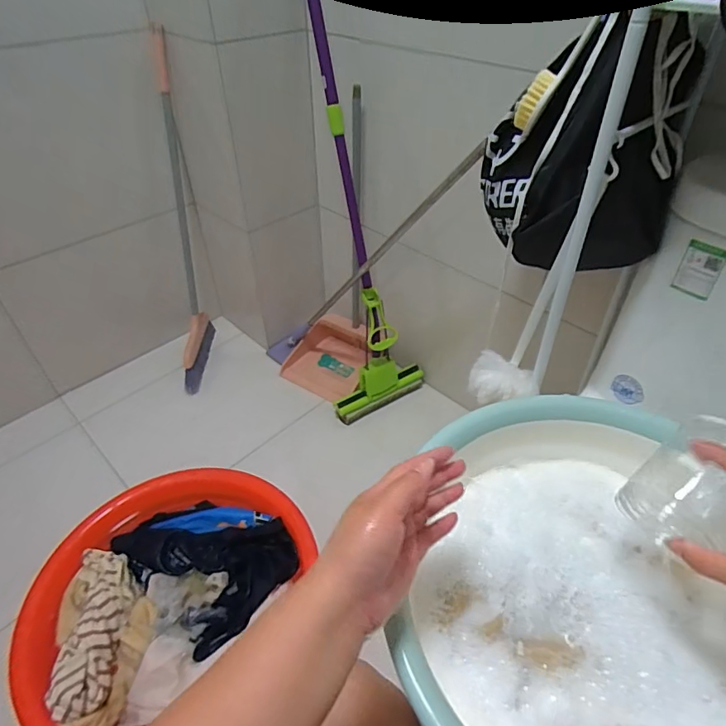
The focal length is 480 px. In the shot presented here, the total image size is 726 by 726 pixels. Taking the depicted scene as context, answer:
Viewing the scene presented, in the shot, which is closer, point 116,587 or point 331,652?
point 331,652

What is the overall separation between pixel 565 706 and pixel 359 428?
92.7 centimetres

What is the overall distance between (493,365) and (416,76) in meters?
0.785

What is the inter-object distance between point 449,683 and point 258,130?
1208 millimetres

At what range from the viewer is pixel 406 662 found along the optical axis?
0.359 metres

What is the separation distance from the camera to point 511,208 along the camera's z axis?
64.8 cm

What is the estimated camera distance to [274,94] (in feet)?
3.889

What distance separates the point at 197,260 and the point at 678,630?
4.877 ft

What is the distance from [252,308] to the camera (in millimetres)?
1484

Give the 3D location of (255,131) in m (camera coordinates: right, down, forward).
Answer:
(-0.267, -0.571, 1.191)

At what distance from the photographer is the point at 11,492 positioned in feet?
3.792

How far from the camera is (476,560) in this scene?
0.476 metres

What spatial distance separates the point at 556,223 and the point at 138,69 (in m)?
1.170

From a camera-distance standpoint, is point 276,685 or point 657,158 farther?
point 657,158

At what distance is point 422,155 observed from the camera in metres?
1.204

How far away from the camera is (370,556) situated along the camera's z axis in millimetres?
311

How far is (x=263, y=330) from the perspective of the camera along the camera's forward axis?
59.05 inches

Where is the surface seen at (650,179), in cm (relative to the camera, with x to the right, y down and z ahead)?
(34.8, -22.3, 58.5)

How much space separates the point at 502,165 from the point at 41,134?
4.548 ft

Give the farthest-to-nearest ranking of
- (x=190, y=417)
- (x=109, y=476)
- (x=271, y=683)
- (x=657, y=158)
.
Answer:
(x=190, y=417)
(x=109, y=476)
(x=657, y=158)
(x=271, y=683)

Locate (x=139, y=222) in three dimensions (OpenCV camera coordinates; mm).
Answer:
(-663, -415, 1429)

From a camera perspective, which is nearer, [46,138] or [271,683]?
[271,683]

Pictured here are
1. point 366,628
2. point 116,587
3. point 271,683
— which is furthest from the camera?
point 116,587
